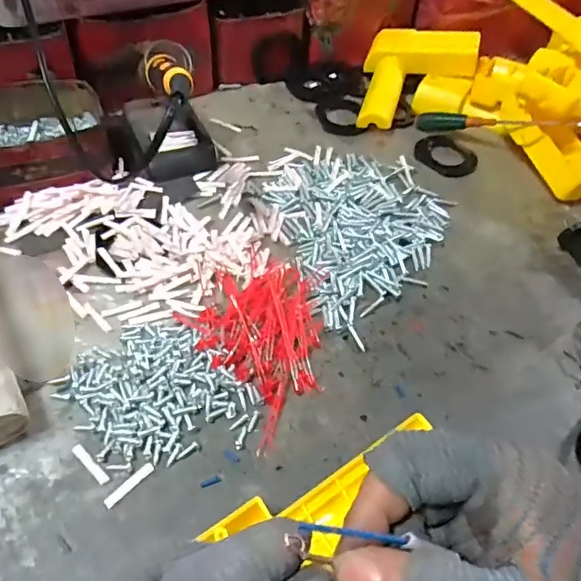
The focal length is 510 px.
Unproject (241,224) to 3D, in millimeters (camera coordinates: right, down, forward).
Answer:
(-39, -51, 401)

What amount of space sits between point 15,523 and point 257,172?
1.014 feet

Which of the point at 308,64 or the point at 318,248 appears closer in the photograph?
the point at 318,248

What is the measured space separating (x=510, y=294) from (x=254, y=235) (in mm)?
195

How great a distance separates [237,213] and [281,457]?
20.3cm

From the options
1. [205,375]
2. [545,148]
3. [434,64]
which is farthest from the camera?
[434,64]

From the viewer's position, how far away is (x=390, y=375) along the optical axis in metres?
0.329

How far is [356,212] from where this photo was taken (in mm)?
421

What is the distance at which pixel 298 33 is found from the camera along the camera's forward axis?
527mm

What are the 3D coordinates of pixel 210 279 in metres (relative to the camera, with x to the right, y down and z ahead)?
(-0.056, -0.008, 0.362)

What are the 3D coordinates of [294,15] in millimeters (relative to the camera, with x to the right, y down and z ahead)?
(4, -275, 515)

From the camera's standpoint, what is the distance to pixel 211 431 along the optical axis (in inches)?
11.63

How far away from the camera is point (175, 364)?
314 mm

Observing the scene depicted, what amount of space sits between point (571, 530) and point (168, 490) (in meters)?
0.195

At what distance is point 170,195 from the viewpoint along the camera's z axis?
417mm

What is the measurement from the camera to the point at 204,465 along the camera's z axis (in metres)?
0.284

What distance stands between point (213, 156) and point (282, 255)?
0.123 metres

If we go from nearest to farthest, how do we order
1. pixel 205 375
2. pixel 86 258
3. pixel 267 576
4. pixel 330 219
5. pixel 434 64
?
pixel 267 576 → pixel 205 375 → pixel 86 258 → pixel 330 219 → pixel 434 64

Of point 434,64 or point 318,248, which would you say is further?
point 434,64

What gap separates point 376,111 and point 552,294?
0.769 ft

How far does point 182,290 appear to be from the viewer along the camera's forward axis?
14.03 inches

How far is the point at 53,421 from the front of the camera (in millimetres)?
294
